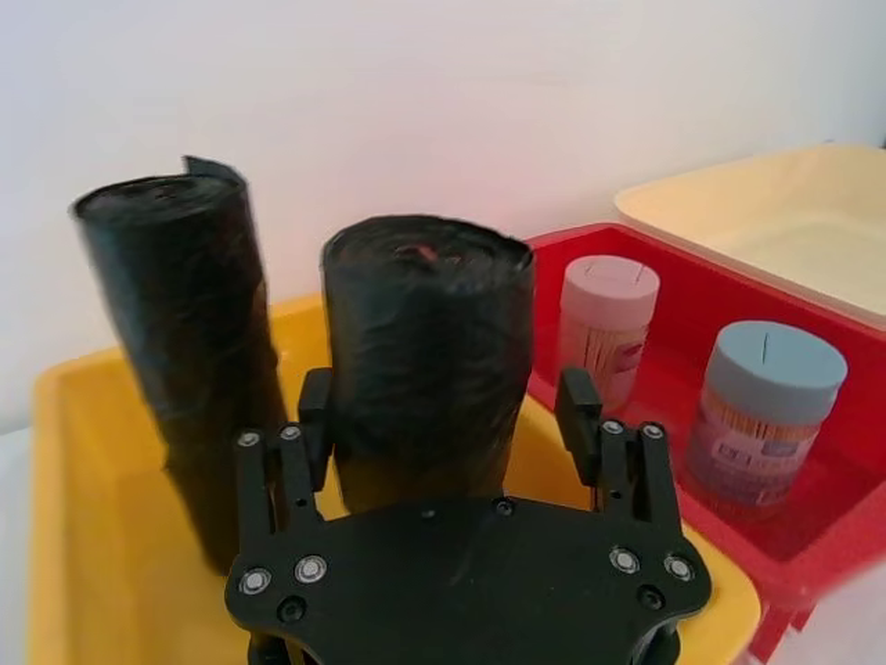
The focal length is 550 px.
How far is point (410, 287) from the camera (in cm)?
10.7
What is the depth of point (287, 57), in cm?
30.8
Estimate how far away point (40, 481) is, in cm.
18.9
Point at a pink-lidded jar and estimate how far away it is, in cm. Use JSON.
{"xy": [611, 291], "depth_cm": 28.1}
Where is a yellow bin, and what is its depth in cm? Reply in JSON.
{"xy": [125, 595], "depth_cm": 21.7}
